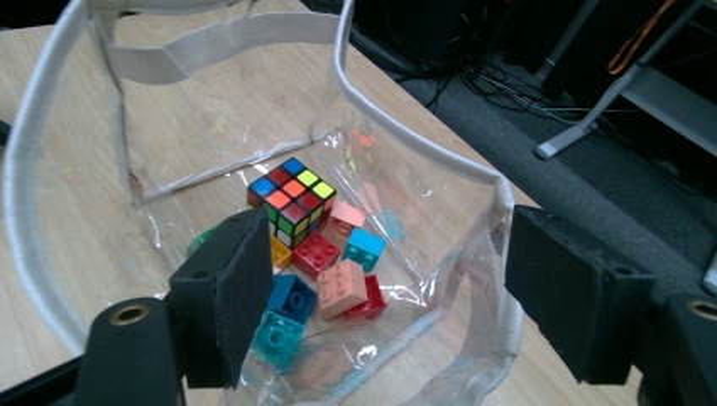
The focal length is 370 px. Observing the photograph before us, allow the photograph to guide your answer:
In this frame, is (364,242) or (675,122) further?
(675,122)

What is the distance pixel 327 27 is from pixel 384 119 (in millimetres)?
152

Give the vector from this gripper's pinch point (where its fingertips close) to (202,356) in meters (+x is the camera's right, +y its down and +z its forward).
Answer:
(-0.037, 0.021, -0.046)

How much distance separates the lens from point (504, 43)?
205.5 centimetres

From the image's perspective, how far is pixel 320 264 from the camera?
32.1 cm

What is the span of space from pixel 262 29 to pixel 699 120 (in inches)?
74.30

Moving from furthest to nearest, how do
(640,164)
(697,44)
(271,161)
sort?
(640,164), (697,44), (271,161)

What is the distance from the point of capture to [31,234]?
0.123m

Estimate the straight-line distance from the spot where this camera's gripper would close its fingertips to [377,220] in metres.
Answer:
0.279

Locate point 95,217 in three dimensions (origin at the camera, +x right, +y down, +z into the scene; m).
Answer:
(-0.231, 0.012, 0.323)

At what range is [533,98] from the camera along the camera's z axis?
190.4 cm

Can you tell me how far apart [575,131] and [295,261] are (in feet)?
5.979

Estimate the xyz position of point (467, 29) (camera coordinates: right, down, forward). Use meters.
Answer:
(0.525, -0.830, 1.752)

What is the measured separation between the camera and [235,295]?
7.2cm

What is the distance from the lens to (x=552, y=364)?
0.337 metres

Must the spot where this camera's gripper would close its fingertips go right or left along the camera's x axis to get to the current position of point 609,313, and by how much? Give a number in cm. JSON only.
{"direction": "right", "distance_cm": 3.6}

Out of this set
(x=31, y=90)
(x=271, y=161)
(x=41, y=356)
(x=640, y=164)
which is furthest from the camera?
(x=640, y=164)

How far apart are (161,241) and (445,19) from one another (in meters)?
1.554

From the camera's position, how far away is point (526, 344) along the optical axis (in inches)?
13.54

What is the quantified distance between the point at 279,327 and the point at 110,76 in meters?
0.202

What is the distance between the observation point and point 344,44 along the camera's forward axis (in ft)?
0.741

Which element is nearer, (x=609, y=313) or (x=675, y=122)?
(x=609, y=313)

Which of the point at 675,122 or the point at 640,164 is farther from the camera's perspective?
the point at 640,164

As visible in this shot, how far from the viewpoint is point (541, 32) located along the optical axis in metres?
1.928

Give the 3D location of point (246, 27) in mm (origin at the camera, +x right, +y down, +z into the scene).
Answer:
(-82, -128, 268)

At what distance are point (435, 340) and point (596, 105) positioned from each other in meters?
1.802

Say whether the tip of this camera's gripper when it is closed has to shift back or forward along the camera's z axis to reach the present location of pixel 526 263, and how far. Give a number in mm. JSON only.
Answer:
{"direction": "back", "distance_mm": 23}
